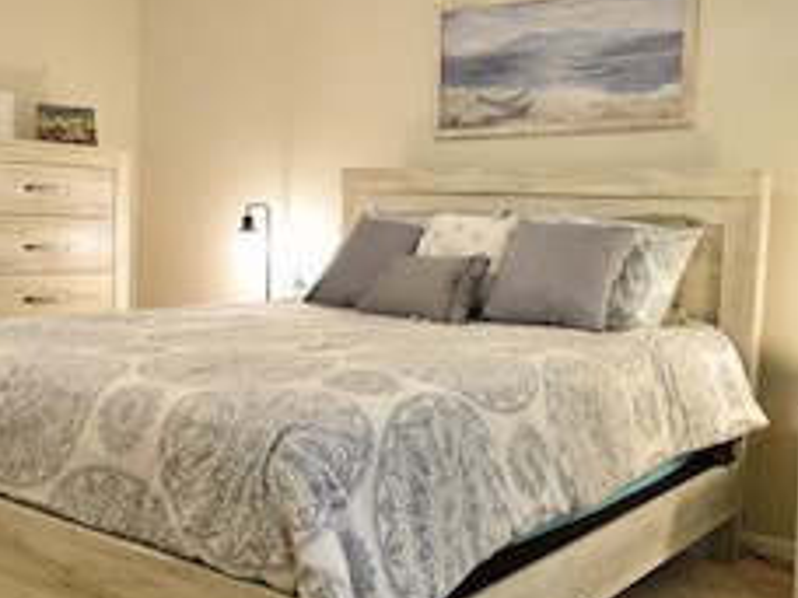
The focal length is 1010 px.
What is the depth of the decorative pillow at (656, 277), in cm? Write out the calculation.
Opposite edges: (670, 226), (630, 330)
True size: about 32.9 cm
Size in the image = sqrt((670 - 630)^2 + (330 - 226)^2) = 111 px
Depth = focal length * true size / size in the image = 1010 * 32.9 / 111 = 299.4 cm
